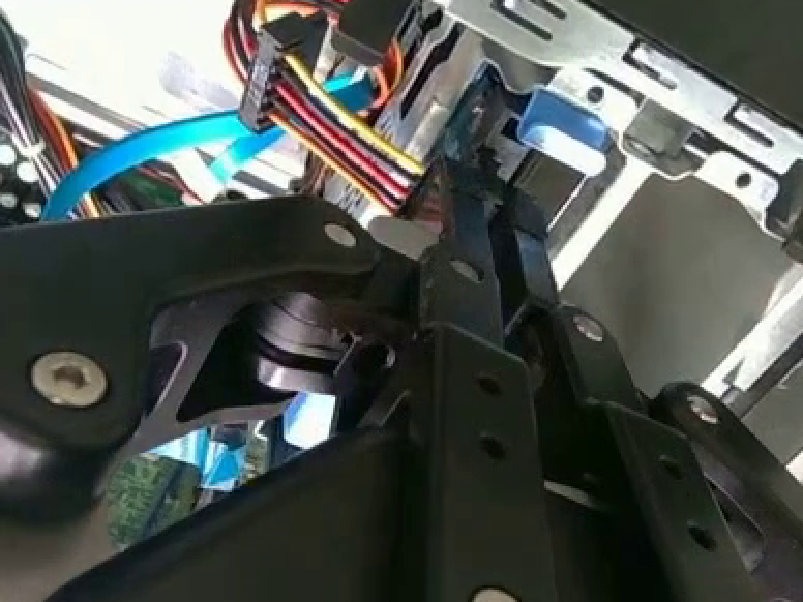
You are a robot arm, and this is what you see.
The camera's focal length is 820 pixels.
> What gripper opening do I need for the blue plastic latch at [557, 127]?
Approximately 1.0cm.
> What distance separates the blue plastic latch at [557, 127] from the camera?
Approximately 14.8cm.
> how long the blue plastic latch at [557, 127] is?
Approximately 1.6cm.
